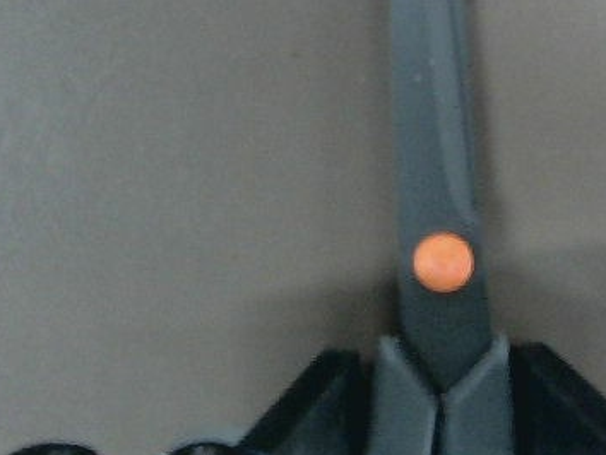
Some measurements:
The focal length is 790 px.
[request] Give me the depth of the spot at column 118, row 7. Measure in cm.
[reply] The depth is 13.8 cm.
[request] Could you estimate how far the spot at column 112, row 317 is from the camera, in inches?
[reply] Depth: 5.9 in.
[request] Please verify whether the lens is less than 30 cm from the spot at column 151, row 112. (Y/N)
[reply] Y
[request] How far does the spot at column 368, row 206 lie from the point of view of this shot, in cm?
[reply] That's 14.4 cm.
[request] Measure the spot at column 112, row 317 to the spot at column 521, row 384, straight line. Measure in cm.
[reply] That's roughly 7.5 cm.
